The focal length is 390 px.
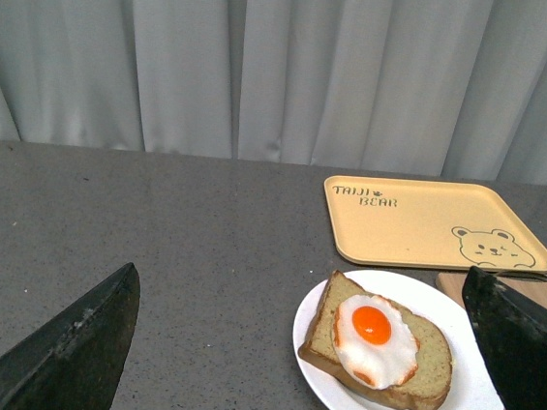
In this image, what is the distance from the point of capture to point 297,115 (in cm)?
71.4

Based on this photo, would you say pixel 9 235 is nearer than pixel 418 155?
Yes

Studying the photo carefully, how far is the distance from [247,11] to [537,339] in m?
0.634

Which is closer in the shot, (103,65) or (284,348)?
(284,348)

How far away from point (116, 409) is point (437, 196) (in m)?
0.605

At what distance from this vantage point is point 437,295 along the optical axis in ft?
1.491

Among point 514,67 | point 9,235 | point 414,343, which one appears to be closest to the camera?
point 414,343

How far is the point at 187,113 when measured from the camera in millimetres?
718

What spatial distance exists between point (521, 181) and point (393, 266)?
0.440 metres

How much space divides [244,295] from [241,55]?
42.1 cm

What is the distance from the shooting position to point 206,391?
360mm

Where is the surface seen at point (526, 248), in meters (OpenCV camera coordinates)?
(0.383, 0.065, 0.592)

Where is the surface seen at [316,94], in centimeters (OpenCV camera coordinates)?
(7.6, -19.8, 69.3)

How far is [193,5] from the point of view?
61.0cm

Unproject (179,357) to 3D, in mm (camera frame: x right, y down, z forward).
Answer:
(-95, 154, 387)

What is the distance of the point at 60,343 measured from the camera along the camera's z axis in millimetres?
67

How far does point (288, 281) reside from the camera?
49.3 cm

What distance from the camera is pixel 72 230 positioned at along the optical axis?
0.545 metres

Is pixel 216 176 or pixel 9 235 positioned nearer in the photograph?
pixel 9 235

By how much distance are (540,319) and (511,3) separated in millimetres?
717

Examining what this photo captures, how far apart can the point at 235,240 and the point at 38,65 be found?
504 mm

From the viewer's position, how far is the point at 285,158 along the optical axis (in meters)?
0.765

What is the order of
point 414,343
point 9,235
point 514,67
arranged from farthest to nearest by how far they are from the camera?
point 514,67 → point 9,235 → point 414,343
